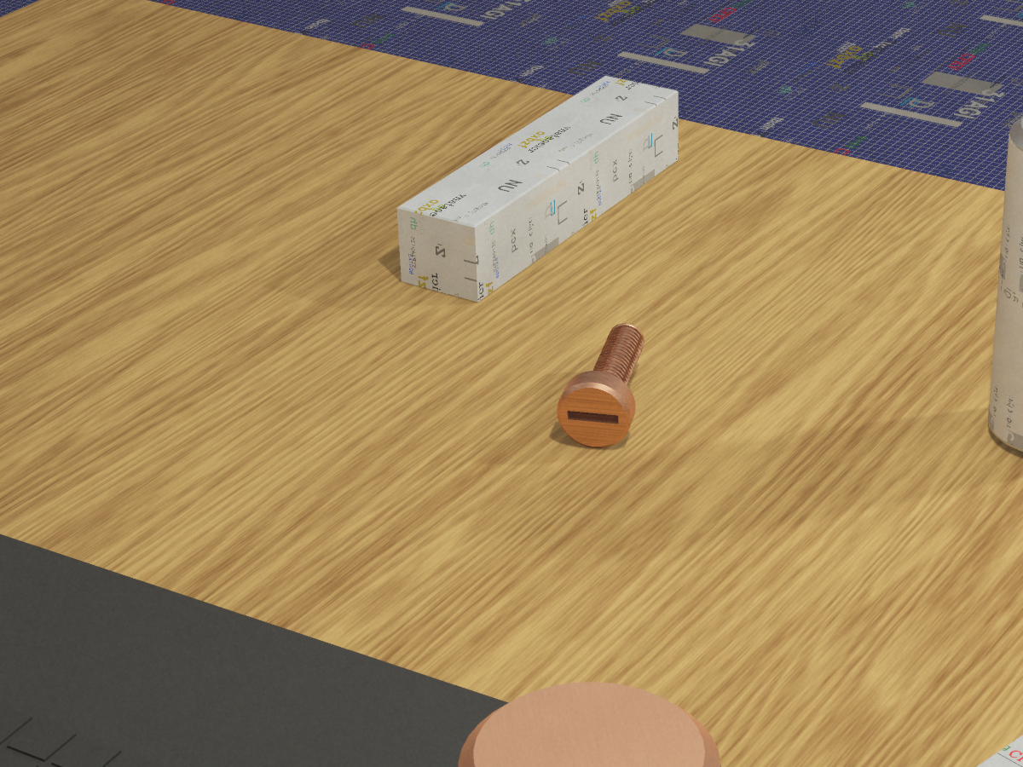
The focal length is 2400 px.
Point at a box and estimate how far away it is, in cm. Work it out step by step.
Pixel: (536, 187)
Edges: (508, 137), (571, 235)
Size in pixels = √((571 - 508)² + (235 - 137)²) = 117 px
Actual size ≈ 5.6 cm
Depth = focal length × actual size / size in pixels = 2400 × 5.6 / 117 = 114.9 cm
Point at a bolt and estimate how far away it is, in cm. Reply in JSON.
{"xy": [603, 393], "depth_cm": 95.6}
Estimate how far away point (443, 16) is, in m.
3.37
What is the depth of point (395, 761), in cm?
77.7
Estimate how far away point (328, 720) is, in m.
0.80
